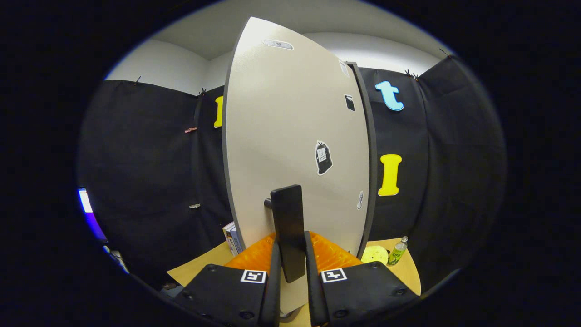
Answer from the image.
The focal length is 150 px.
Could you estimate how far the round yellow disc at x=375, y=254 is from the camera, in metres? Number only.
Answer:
0.52
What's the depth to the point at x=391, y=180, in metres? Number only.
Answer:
0.85
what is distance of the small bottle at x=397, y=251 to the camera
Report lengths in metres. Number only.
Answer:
0.45
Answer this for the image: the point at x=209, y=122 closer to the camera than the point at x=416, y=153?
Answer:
no
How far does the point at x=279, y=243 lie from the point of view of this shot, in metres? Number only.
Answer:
0.11
